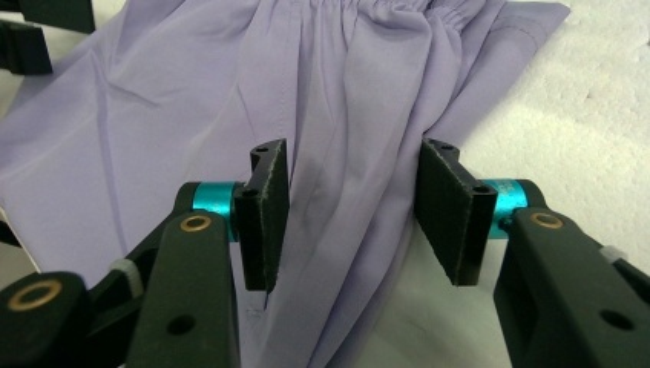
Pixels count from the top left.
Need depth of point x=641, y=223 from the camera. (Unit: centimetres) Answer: Point x=641, y=223 appears at a camera distance of 8.7 cm.
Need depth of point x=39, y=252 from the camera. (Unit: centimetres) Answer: Point x=39, y=252 appears at a camera distance of 14.3 cm.
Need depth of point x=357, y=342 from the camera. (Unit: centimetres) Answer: Point x=357, y=342 appears at a camera distance of 9.4 cm.
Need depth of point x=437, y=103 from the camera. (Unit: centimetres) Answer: Point x=437, y=103 appears at a camera distance of 10.5 cm.
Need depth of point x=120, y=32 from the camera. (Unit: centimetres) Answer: Point x=120, y=32 appears at a camera distance of 16.5 cm.
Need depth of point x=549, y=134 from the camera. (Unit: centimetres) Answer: Point x=549, y=134 appears at a camera distance of 10.6 cm.
